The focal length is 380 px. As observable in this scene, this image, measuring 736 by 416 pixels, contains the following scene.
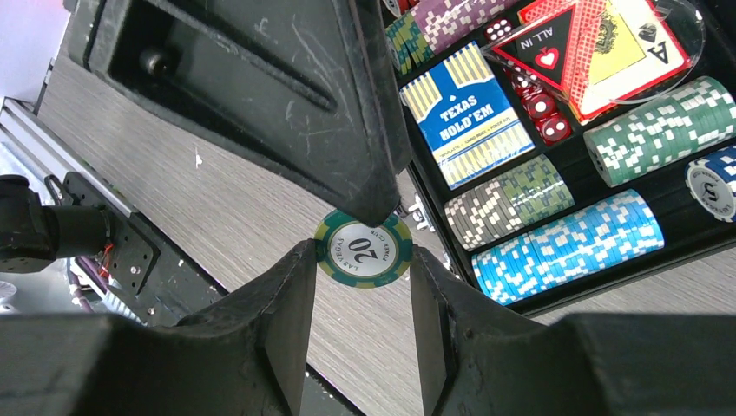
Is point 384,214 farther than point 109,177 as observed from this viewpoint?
No

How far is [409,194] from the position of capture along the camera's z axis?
12.54 inches

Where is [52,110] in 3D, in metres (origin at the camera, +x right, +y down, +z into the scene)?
(-0.455, -0.142, 0.531)

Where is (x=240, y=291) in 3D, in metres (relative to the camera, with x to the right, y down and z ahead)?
(-0.032, 0.020, 0.093)

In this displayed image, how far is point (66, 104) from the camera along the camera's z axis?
518 millimetres

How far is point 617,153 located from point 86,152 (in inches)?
23.60

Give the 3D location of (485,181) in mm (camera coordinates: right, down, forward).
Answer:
(83, -20, 269)

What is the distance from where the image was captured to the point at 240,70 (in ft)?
0.318

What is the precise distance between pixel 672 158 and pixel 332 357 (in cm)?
30.2

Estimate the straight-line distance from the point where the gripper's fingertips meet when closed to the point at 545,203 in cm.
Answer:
14.8

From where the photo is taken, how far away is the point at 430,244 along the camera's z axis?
1.023ft

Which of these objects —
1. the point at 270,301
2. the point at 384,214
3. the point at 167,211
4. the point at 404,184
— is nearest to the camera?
the point at 270,301

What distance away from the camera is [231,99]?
0.100 metres

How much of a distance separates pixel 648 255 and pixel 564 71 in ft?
0.420

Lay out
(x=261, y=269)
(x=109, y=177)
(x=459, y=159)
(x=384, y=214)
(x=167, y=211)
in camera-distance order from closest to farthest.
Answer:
(x=384, y=214)
(x=459, y=159)
(x=261, y=269)
(x=167, y=211)
(x=109, y=177)

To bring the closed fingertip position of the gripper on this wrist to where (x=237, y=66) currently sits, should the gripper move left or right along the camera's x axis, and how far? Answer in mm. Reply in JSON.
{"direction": "left", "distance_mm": 31}

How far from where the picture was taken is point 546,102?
25.4 cm

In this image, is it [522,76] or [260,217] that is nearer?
[522,76]

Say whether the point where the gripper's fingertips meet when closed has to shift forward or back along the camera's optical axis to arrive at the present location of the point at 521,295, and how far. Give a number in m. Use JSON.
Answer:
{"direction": "forward", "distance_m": 0.098}

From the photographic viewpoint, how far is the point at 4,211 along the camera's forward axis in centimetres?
35.7

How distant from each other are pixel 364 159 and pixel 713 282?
0.269 meters

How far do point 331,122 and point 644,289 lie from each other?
26.3 centimetres

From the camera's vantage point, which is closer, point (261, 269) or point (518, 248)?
point (518, 248)

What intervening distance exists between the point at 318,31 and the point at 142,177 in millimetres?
450

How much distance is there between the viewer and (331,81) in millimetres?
96

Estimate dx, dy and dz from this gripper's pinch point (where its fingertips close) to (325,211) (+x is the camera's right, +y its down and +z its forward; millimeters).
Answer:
(-39, -14, 205)

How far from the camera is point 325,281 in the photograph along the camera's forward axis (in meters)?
0.354
